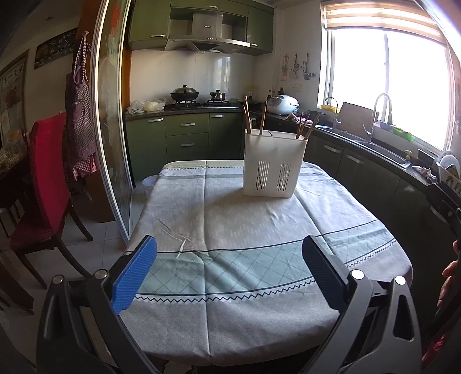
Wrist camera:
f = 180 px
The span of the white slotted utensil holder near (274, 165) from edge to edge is 5.5 inches.
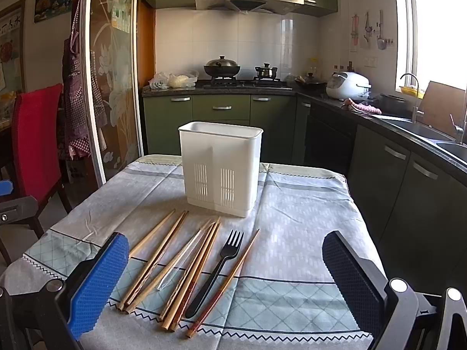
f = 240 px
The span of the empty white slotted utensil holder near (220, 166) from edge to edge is 5.6 inches.
